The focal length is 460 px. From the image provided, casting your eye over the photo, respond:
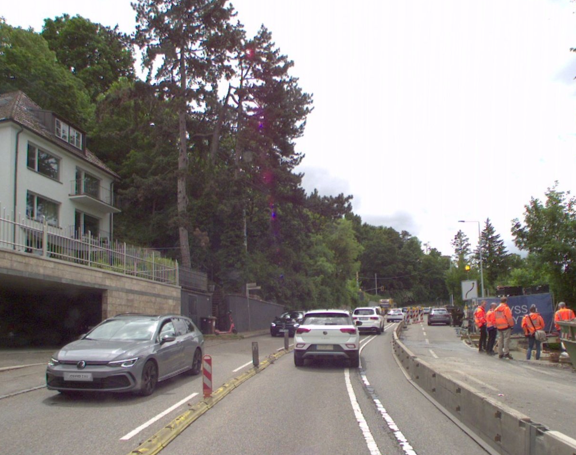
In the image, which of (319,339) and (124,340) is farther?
(319,339)

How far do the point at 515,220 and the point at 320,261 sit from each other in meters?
27.5

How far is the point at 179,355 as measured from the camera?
9.46m

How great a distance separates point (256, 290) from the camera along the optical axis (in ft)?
113

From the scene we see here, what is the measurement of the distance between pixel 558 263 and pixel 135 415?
25.4 meters

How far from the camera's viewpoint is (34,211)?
2820 centimetres

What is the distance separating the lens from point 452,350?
16.7 metres

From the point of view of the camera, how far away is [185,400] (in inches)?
294

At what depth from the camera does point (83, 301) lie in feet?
76.1

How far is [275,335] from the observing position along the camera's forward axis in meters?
25.3

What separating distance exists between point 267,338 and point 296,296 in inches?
664

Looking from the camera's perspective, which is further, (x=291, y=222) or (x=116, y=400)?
(x=291, y=222)

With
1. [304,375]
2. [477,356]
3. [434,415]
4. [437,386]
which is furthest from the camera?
[477,356]

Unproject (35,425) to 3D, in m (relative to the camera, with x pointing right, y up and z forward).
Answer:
(-3.42, -2.62, 5.87)

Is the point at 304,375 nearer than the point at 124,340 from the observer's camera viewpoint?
No

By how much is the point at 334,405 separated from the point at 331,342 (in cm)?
424

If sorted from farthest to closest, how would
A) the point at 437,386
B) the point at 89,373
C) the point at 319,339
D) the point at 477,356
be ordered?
1. the point at 477,356
2. the point at 319,339
3. the point at 89,373
4. the point at 437,386

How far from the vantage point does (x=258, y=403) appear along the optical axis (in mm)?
7188

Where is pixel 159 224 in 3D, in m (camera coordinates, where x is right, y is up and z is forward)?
(-10.16, 0.08, 36.95)

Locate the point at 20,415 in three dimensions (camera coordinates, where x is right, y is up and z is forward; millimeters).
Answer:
(-3956, -2714, 6428)

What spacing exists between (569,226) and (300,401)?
2418cm

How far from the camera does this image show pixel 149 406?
697cm

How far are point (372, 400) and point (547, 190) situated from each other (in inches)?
989
